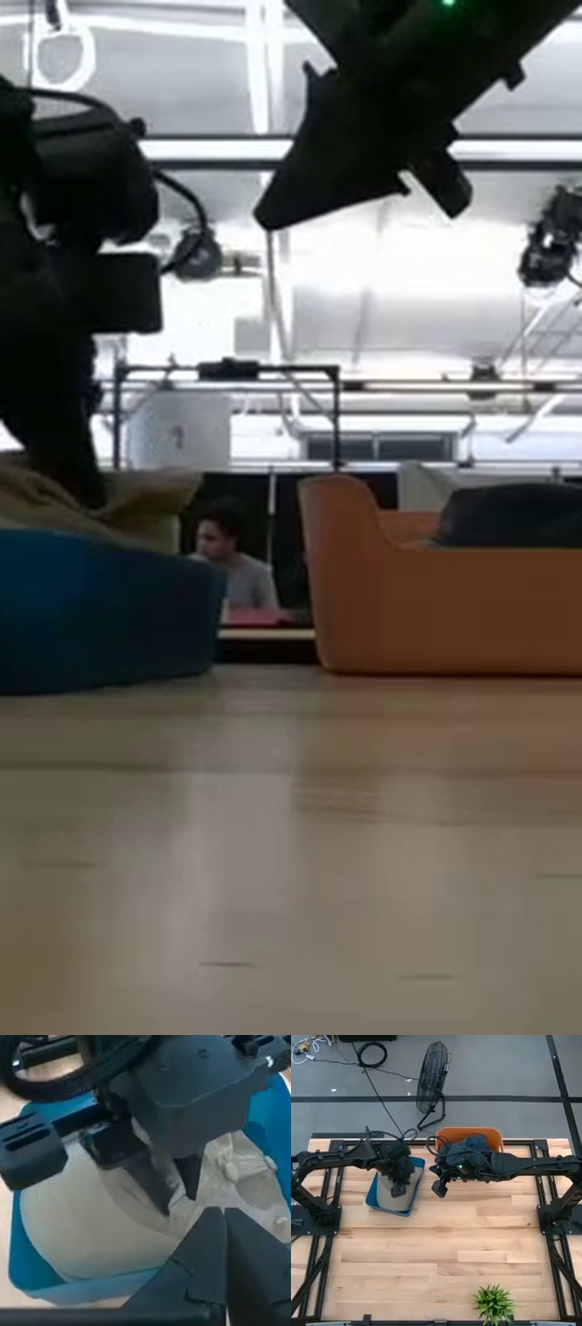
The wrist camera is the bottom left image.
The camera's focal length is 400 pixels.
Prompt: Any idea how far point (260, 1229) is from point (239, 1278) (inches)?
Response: 0.5 in

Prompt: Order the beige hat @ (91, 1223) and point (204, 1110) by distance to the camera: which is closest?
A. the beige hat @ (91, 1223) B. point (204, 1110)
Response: B

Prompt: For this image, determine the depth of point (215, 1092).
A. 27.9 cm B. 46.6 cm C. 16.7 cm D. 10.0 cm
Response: C

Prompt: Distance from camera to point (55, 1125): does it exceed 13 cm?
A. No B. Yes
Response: B

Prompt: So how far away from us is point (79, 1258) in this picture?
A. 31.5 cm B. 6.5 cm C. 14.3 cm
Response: A

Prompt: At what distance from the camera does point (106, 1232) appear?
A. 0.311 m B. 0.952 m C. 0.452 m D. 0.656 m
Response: A

